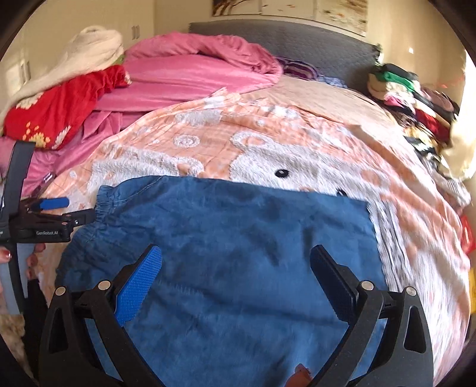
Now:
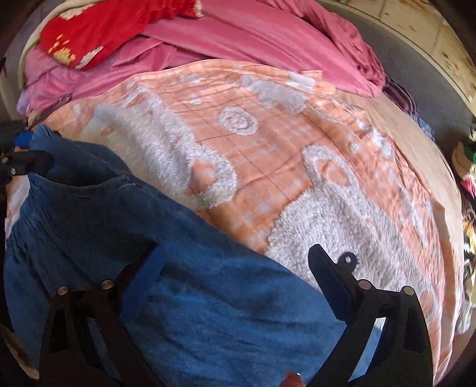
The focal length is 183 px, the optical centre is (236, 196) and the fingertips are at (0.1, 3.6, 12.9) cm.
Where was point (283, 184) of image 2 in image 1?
[226, 156]
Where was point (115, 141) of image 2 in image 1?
[120, 177]
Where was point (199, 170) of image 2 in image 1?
[181, 165]
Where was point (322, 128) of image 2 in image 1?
[236, 122]
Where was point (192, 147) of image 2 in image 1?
[171, 159]
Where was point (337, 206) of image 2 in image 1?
[260, 153]
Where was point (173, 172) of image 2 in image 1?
[168, 173]
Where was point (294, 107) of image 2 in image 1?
[215, 119]
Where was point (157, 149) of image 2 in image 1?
[153, 167]
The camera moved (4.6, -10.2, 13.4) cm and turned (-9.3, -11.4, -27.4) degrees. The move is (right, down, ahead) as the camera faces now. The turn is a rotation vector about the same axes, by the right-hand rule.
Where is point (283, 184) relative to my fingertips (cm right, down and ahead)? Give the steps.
Match in image 1: (226, 156)
Lens distortion: small
With the camera's turn undone = (226, 156) rotated by (9.3, 11.4, 27.4) degrees = (290, 132)
Parallax in y = 132 - 184 = -52 px
Pixels from centre = 132 - 196 = -64 px
Depth = (focal length × move down - pixels from centre × move ahead) / parallax = (183 × (-10.2) - (-64) × 13.4) / (-52) = (-1866.6 - (-857.6)) / (-52) = -1009 / (-52) = 19.4 cm
Right of the camera ≈ 5.2 cm
Down from the camera ≈ -1.3 cm
Offset = (right, down, depth) - fingertips = (5.2, -1.3, 19.4) - (0.1, 3.6, 12.9) = (5.1, -4.9, 6.5) cm
Between the fingers? no
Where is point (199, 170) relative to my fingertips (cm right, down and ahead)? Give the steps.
Match in image 1: (181, 165)
Lens distortion: too large to triangulate
Depth ≈ 17.5 cm
Right of the camera = (x - centre x) × depth / focal length = (199 - 236) × 17.5 / 183 = -3.5 cm
Down from the camera = (y - centre y) × depth / focal length = (170 - 196) × 17.5 / 183 = -2.5 cm
Offset = (right, down, depth) - fingertips = (-3.5, -2.5, 17.5) - (0.1, 3.6, 12.9) = (-3.6, -6.1, 4.6) cm
Between the fingers? no
